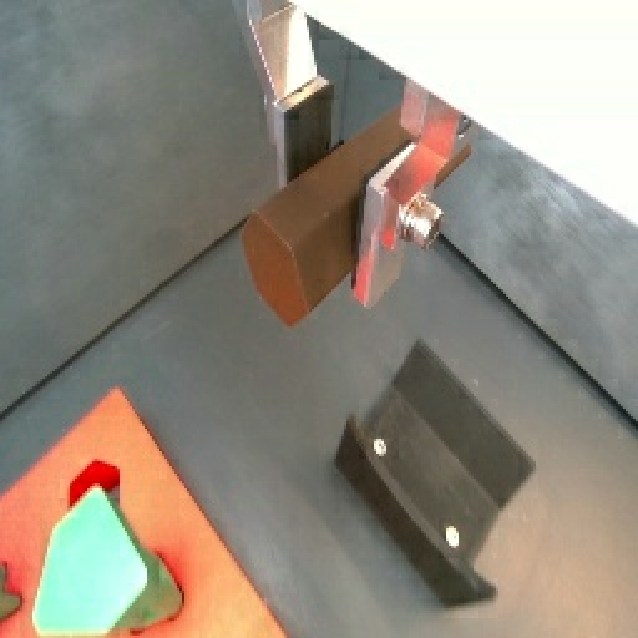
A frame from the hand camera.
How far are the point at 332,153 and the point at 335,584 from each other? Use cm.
25.2
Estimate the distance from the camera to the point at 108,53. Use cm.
33.6
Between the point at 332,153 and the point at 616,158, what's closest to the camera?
point at 616,158
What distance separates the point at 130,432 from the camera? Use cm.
28.1
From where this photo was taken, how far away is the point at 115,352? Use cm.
35.9
